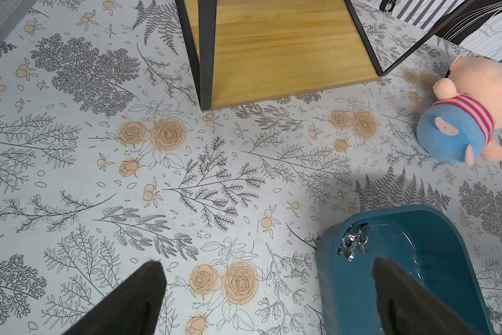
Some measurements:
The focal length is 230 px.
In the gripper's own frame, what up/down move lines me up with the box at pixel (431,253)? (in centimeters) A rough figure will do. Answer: The gripper should go 16 cm down.
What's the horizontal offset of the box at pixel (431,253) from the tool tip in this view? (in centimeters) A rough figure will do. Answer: Something like 20 cm to the right.
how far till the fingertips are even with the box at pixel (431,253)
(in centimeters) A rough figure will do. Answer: About 13 cm, forward only.
